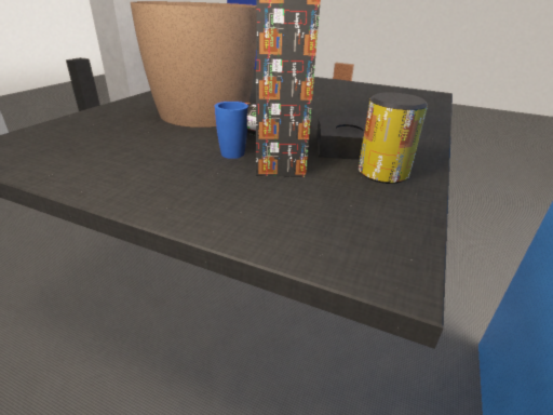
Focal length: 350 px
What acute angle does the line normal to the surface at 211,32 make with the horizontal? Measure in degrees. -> 3
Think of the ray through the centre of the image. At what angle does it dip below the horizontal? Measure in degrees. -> 32
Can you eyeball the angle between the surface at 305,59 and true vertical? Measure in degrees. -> 0
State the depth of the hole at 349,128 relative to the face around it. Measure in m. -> 0.004
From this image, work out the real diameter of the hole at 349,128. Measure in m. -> 0.045
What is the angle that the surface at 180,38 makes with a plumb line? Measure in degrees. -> 3
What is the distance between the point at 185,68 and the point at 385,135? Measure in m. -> 0.359
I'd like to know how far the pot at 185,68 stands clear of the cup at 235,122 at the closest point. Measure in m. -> 0.100
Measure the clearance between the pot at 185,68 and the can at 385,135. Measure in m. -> 0.267
